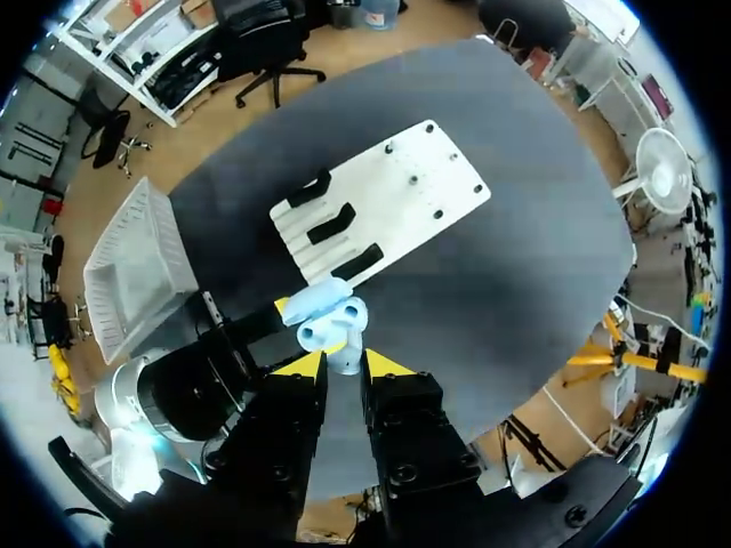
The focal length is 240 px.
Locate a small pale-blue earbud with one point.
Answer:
(340, 360)

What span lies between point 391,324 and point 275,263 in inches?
7.25

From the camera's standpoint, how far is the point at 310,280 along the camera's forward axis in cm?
32.3

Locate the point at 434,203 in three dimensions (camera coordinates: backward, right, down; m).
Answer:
(-0.316, 0.115, -0.087)

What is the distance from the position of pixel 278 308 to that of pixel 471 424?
13.94 inches

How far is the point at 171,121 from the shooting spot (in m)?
1.21

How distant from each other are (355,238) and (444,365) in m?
0.22

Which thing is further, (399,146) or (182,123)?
(182,123)

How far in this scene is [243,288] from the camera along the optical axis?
34.1 centimetres

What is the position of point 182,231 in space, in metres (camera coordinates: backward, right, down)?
(-0.363, -0.312, -0.064)

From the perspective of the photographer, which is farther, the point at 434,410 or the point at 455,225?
the point at 455,225

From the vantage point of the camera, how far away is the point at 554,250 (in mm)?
298

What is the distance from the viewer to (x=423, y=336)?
0.31 meters

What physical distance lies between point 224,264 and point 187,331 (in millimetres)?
148

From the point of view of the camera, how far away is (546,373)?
28.4 centimetres

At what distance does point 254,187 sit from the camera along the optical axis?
0.35 metres

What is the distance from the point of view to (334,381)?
1.039ft

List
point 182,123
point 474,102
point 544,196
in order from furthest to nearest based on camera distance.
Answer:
point 182,123 > point 474,102 > point 544,196
